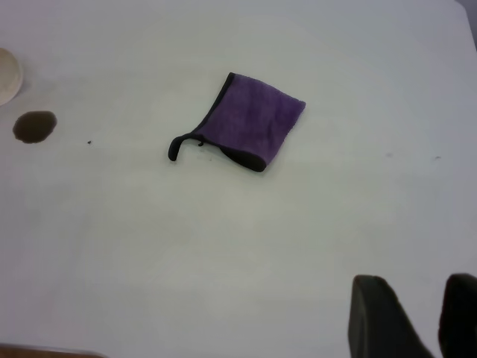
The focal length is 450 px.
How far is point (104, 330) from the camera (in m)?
0.45
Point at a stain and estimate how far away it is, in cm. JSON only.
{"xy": [34, 125], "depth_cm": 56.9}
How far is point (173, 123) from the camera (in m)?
0.58
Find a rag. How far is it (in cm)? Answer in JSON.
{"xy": [253, 123], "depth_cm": 57.4}
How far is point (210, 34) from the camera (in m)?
0.66
